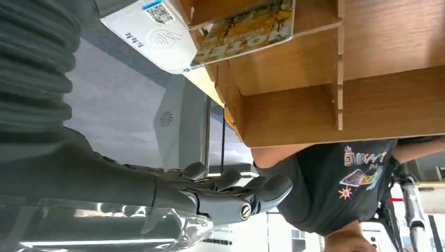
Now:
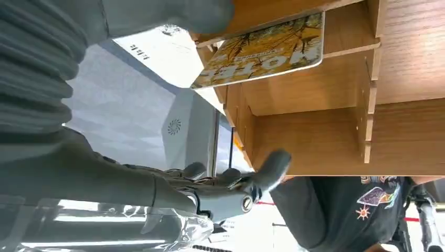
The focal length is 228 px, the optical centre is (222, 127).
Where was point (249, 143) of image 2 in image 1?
[239, 120]
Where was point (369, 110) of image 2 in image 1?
[338, 81]
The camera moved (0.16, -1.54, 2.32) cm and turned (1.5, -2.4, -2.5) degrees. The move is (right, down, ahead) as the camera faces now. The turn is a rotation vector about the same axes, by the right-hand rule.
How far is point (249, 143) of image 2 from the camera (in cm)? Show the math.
Match in image 1: (239, 120)
Lens distortion: small
Without the rotation = (239, 120) rotated by (-1.5, 2.4, 2.5) degrees = (249, 127)
Shift in y = 127 - 143 = -16 px
Pixels from centre = 127 - 127 = 0 px
Depth = (focal length · move down - pixels from centre · move ahead) / shift = (228 · (-1.54) - 0 · 2.32) / (-16) = (-351.12 - 0) / (-16) = -351.12 / (-16) = 21.9 cm
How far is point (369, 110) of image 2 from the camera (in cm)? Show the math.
Match in image 1: (338, 81)
Lens distortion: small
Without the rotation = (338, 81) rotated by (-1.5, 2.4, 2.5) degrees = (352, 92)
Shift in y = 92 - 110 = -18 px
Pixels from centre = 92 - 127 = -35 px
Depth = (focal length · move down - pixels from centre · move ahead) / shift = (228 · (-1.54) - (-35) · 2.32) / (-18) = (-351.12 - (-81.2)) / (-18) = -269.92 / (-18) = 15.0 cm
